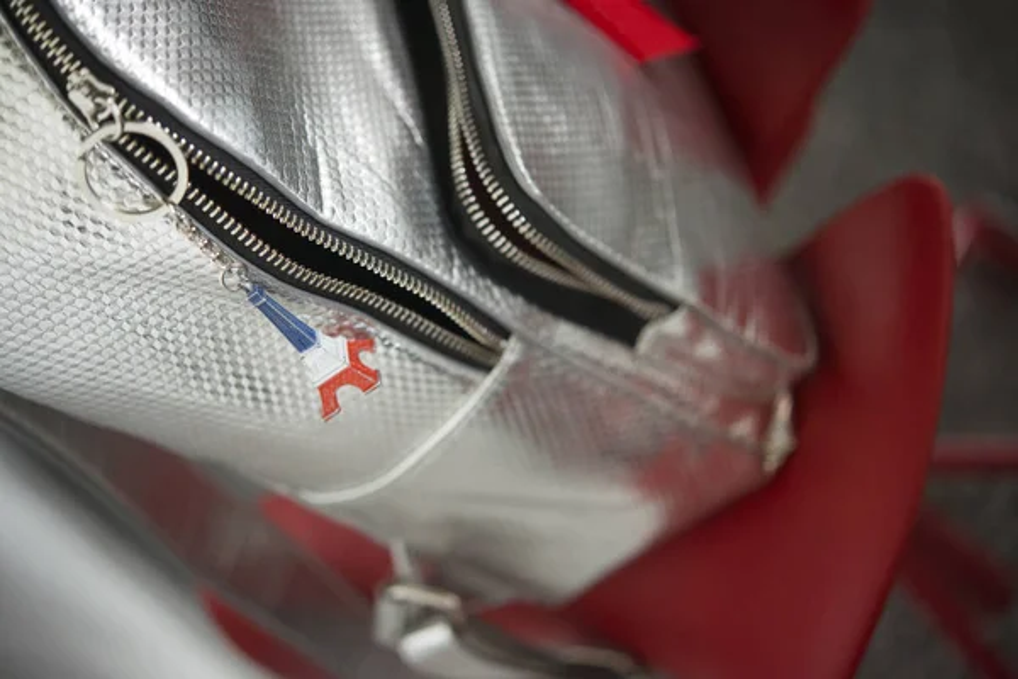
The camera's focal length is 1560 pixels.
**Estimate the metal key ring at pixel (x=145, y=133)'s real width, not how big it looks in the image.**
2.3 centimetres

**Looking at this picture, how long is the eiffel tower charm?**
I make the eiffel tower charm about 3.7 centimetres.

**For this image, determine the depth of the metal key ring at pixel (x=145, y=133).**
It's about 31.8 centimetres away.

